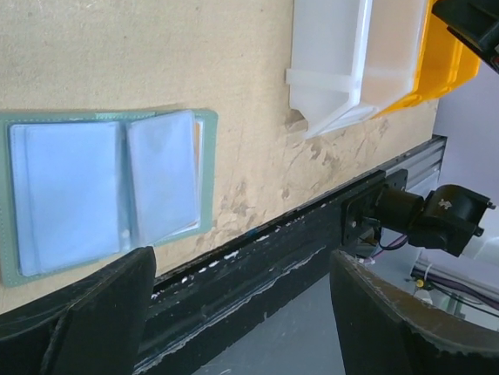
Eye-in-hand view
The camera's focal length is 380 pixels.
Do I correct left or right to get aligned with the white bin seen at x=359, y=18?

right

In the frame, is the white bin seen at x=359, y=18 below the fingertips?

Nope.

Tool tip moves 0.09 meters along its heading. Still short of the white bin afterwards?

Yep.

